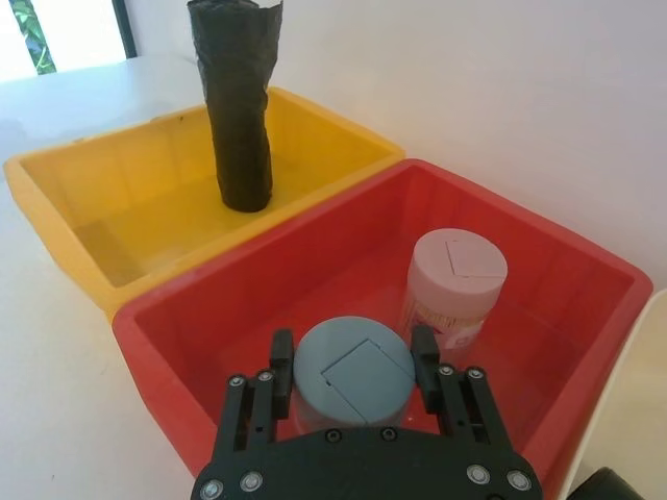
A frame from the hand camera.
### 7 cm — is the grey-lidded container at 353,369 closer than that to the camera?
No.

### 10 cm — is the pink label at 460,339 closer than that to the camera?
No.

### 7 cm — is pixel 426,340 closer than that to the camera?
No.

